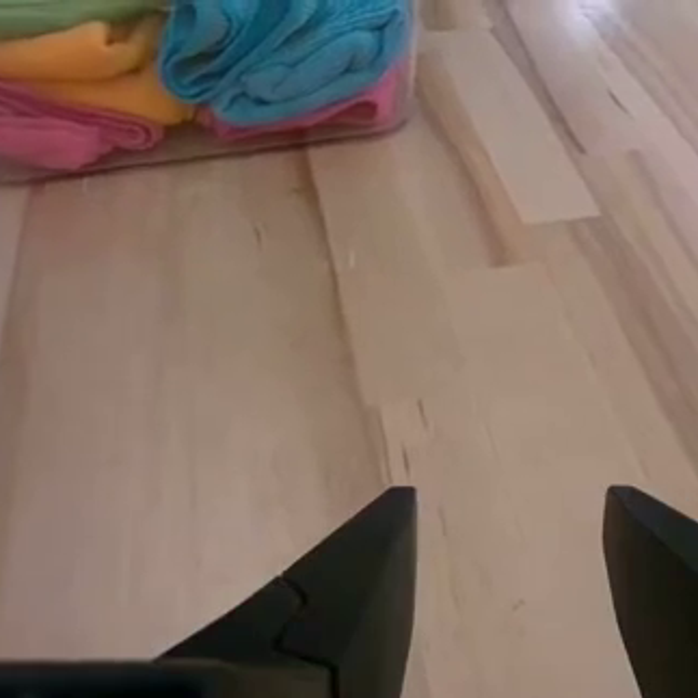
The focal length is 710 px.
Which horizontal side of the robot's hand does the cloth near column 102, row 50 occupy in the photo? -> left
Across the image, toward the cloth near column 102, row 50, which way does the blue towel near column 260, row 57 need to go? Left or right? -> left
